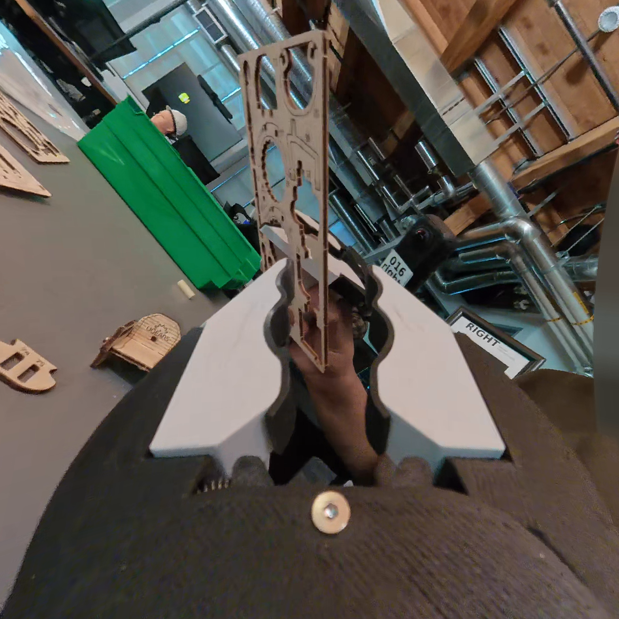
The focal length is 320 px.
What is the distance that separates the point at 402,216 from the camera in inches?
185.98

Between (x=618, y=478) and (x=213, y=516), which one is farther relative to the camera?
(x=618, y=478)

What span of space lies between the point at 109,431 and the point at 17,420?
9.2cm

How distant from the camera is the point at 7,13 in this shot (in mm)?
1683

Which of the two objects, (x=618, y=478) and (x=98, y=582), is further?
(x=618, y=478)

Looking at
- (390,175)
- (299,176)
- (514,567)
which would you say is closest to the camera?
(514,567)

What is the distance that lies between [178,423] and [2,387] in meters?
0.11

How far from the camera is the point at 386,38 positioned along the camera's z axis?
229.1 centimetres

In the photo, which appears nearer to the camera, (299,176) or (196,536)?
(196,536)

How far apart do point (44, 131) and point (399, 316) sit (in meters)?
0.49

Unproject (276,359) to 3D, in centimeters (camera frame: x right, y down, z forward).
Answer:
(-0.8, 1.2, 8.5)

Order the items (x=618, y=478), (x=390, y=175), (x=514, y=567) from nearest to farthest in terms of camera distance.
(x=514, y=567) < (x=618, y=478) < (x=390, y=175)

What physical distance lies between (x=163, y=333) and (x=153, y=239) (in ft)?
1.01

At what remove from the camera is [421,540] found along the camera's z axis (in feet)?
0.16

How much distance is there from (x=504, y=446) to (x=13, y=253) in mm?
253

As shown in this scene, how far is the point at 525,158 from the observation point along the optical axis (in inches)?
112.85

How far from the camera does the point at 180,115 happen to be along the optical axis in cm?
306.0

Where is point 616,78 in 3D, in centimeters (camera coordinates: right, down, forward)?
(209.2, -157.5, 189.3)

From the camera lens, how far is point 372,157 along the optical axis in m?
4.62

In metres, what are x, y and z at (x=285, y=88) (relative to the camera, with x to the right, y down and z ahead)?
(-0.009, -0.099, 0.138)

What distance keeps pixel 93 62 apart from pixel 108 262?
290.5 cm

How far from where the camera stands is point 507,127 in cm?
281.7

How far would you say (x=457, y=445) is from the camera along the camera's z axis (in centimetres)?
6.3
